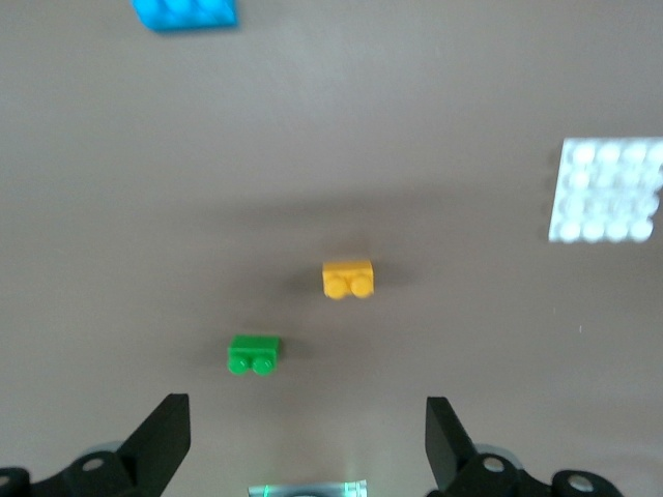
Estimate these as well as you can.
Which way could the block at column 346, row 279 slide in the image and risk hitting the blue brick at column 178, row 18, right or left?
Left
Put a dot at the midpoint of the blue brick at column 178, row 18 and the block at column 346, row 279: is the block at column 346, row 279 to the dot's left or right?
Right
